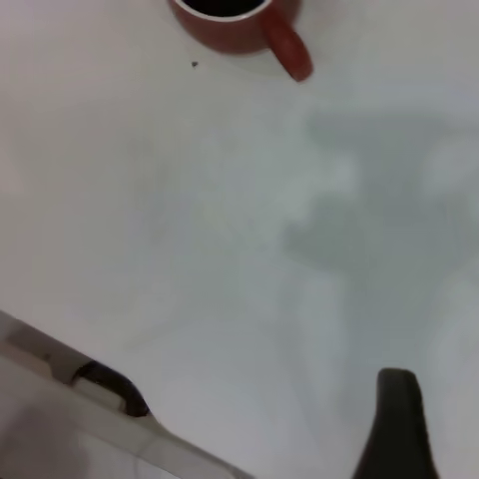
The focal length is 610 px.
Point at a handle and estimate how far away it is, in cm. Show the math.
Location: (284, 42)
Edge pixels: (273, 53), (298, 35)
Size in pixels = sqrt((298 - 273)**2 + (53 - 35)**2) = 31 px
Actual size ~ 2.0 cm
Distance = focal length * actual size / size in pixels = 610 * 2.0 / 31 = 39.4 cm
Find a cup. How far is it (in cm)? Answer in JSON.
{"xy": [230, 25], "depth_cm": 38.8}
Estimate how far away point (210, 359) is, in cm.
50.0
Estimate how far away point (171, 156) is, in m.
0.48
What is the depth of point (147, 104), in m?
0.47
